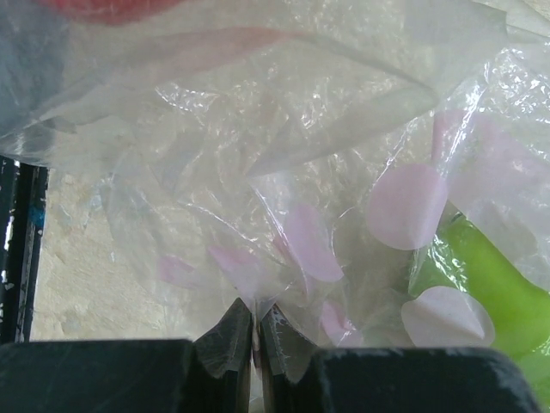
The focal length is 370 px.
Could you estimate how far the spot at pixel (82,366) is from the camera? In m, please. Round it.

The camera is separated from the spot at pixel (82,366) by 0.03 m.

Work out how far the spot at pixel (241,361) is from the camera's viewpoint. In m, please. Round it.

The distance between the lens and the spot at pixel (241,361) is 0.08 m.

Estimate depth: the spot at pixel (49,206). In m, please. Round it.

From the viewpoint of this photo, the spot at pixel (49,206) is 0.19 m away.

